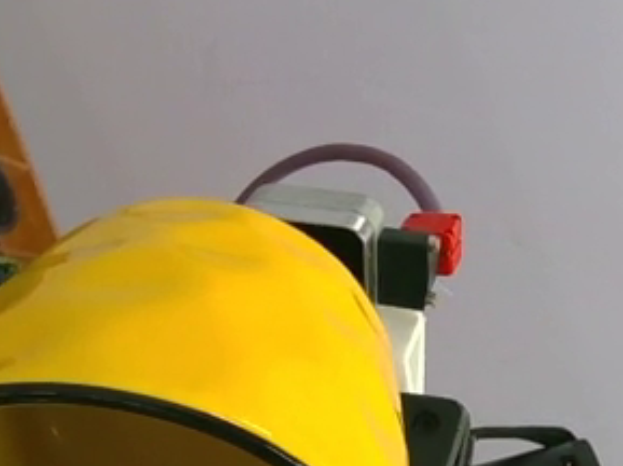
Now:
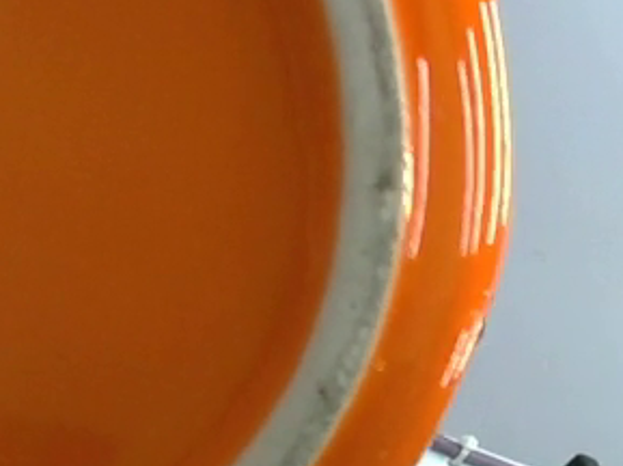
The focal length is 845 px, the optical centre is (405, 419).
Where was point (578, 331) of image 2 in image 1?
out of view
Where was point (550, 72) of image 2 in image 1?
out of view
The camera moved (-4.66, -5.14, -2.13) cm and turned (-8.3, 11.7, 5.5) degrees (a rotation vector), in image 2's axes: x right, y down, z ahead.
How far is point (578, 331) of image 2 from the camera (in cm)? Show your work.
Match in image 1: out of view, so can't triangulate
Depth: about 81.9 cm
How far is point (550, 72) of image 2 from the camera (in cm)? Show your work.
Match in image 1: out of view, so can't triangulate
Depth: about 73.6 cm
